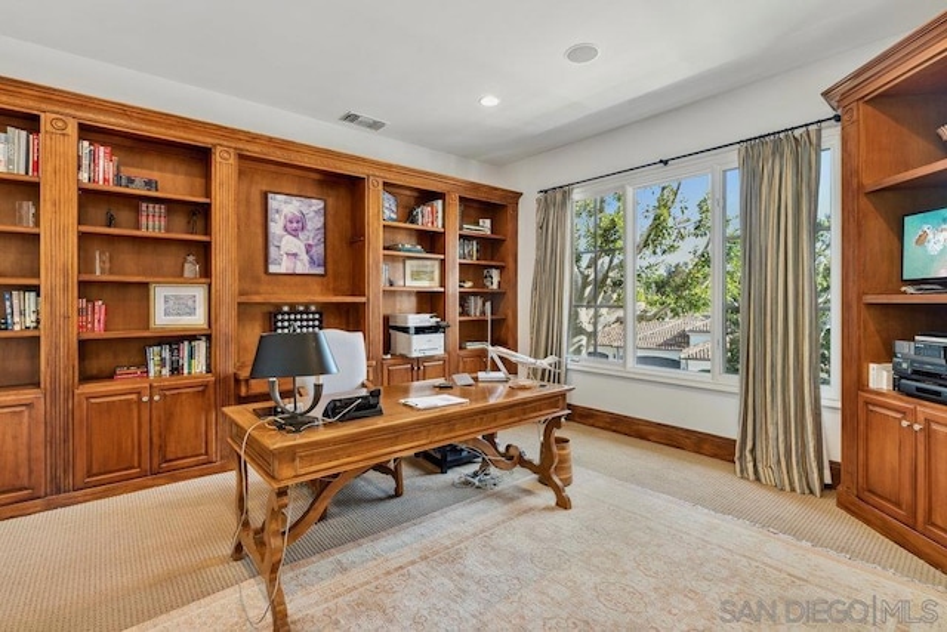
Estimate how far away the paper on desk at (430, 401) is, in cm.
240.8
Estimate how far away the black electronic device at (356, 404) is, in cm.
211.3
